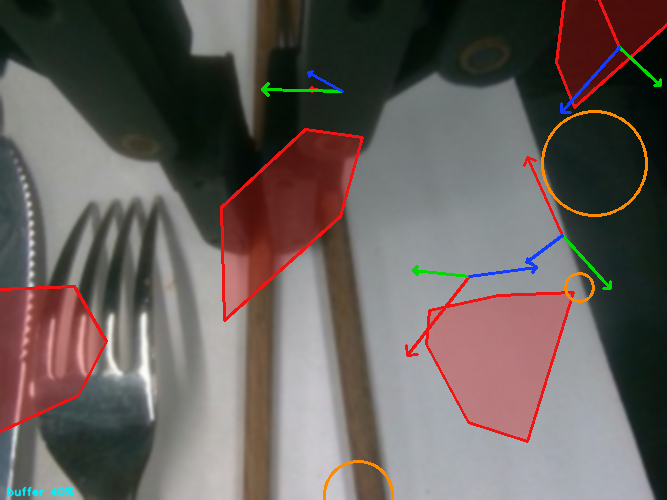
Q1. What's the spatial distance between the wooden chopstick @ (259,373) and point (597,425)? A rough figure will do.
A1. about 7 centimetres

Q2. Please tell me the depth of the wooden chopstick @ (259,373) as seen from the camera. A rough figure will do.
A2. about 10 centimetres

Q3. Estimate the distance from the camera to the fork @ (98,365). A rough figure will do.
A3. about 8 centimetres

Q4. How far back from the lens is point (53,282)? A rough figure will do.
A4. about 9 centimetres

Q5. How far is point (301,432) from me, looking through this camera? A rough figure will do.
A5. about 10 centimetres

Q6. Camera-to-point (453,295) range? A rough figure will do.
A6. about 10 centimetres

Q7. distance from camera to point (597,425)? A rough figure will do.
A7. about 10 centimetres

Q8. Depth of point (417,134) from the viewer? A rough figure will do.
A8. about 11 centimetres

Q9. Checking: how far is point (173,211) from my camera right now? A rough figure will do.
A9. about 11 centimetres

